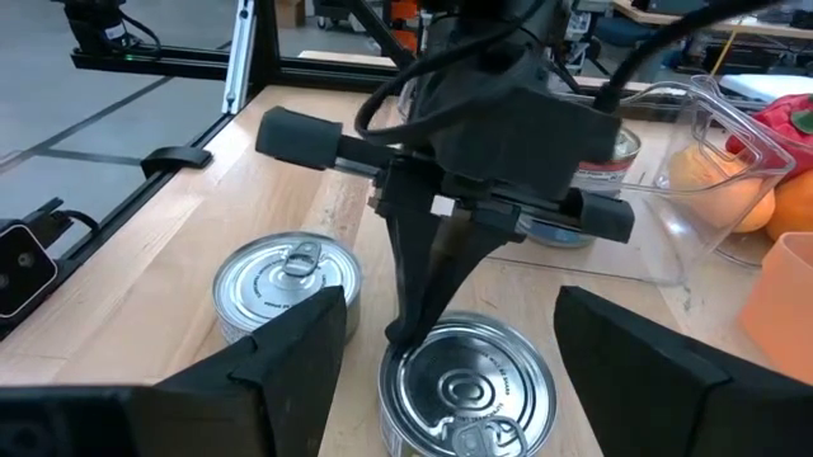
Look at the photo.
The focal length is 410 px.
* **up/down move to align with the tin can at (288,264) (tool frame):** down: 5 cm
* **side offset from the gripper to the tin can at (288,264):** left: 8 cm
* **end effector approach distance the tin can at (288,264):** 13 cm
